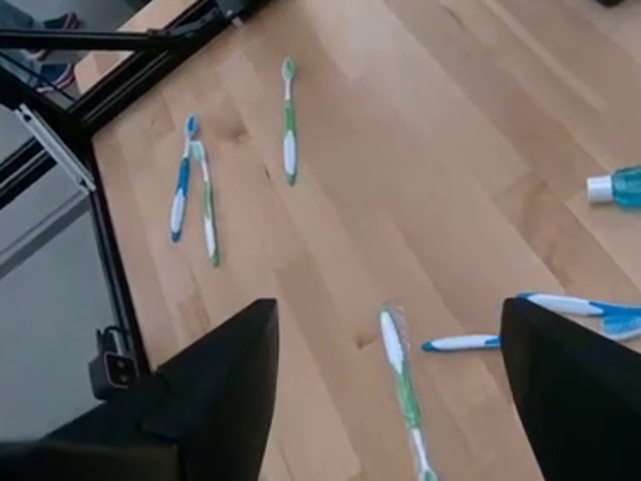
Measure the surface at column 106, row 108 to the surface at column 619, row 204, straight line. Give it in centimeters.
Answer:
Around 72.8 cm.
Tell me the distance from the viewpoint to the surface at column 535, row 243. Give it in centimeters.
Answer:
Its depth is about 49.7 cm.
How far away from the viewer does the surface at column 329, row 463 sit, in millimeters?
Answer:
It's 513 mm away.
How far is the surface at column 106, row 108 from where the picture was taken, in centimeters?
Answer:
Somewhere near 86.1 cm.
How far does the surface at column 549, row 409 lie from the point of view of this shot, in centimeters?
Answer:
The camera is 8.7 cm from the surface at column 549, row 409.
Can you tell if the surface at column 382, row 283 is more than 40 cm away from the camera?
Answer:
Yep
